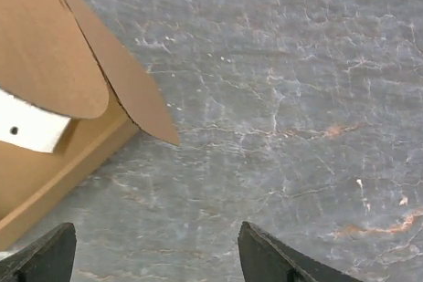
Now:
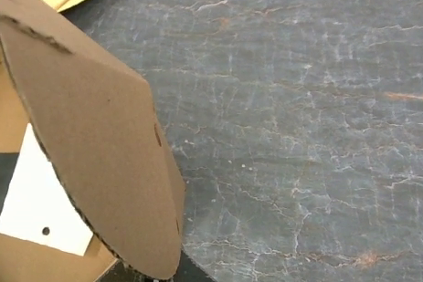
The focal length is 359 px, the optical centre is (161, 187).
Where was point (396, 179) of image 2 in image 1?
[351, 64]
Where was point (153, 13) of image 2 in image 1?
out of view
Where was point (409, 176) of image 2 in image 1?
[361, 61]
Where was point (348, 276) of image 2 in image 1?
[319, 146]
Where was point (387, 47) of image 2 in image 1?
out of view
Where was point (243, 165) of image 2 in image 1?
[222, 58]
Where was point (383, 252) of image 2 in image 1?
[345, 124]
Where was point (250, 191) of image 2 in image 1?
[231, 80]
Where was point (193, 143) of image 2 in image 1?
[173, 39]
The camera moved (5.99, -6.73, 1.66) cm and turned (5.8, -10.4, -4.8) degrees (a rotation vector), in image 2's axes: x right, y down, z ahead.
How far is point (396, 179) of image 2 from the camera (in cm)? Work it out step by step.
Same point in image 1: (351, 64)
Lens distortion: small
With the camera's turn undone = (351, 64) rotated by (-5.8, 10.4, 4.8) degrees = (447, 111)
Shift in y = 111 - 179 = -68 px
Pixels from centre = 111 - 187 = -76 px
Depth = (focal length * move down - pixels from centre * move ahead) / shift = (359 * (-6.73) - (-76) * 1.66) / (-68) = (-2416.07 - (-126.16)) / (-68) = -2289.91 / (-68) = 33.7 cm
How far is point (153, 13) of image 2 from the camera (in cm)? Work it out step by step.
Same point in image 1: out of view, so can't triangulate
Depth by eye ~ 40.8 cm
